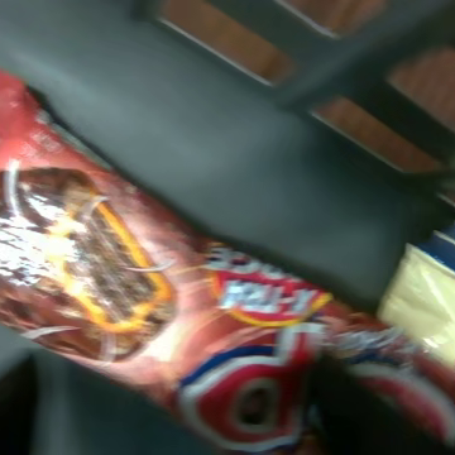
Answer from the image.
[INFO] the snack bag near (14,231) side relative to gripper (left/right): Left.
